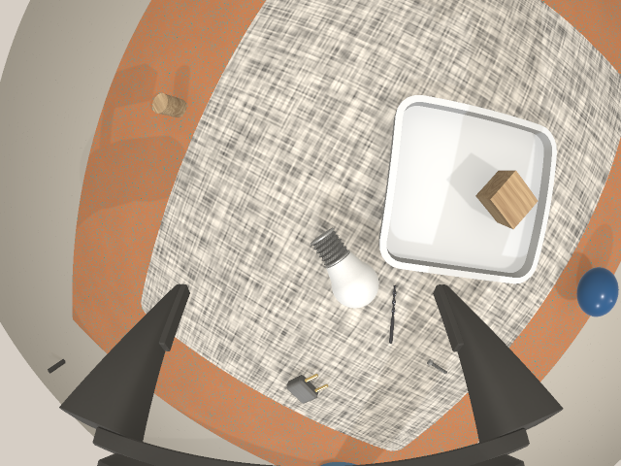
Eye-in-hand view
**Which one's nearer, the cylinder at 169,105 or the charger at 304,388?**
The cylinder.

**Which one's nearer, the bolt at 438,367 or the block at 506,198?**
The block.

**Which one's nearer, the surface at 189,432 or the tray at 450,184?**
The tray at 450,184.

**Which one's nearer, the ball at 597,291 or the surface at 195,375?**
The ball at 597,291.

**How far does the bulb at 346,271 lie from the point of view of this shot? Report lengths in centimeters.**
Roughly 23.5 cm.

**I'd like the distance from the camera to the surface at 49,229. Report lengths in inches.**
Roughly 66.3 in.

